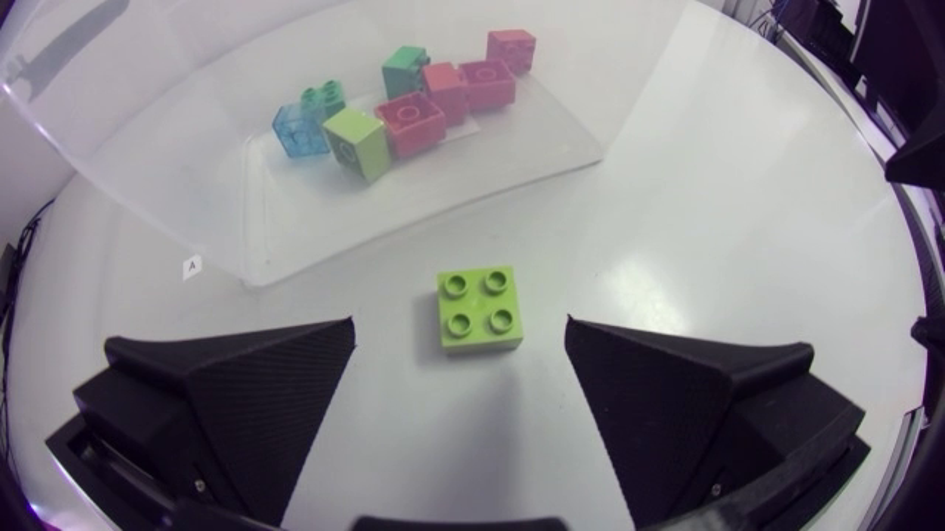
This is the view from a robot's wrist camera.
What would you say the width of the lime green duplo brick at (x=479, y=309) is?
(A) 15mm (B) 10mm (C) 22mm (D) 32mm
(D)
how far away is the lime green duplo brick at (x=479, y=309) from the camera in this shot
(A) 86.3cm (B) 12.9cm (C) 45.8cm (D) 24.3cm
(B)
